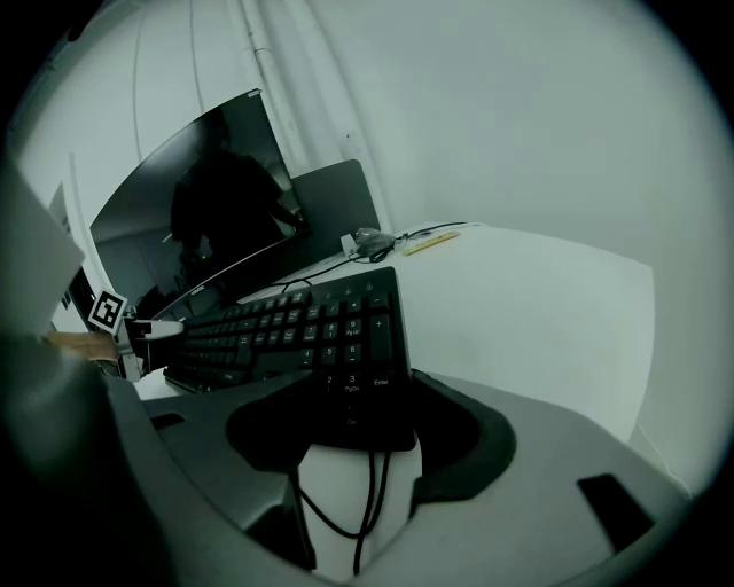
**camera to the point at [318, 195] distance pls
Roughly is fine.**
Depth: 0.43 m.

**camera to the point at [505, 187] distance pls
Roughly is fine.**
Depth: 0.29 m.

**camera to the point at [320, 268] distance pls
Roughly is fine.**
Depth: 0.46 m.

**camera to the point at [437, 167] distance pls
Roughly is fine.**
Depth: 0.44 m.

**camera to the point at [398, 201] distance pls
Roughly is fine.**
Depth: 0.57 m.

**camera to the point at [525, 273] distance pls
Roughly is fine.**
Depth: 0.18 m.

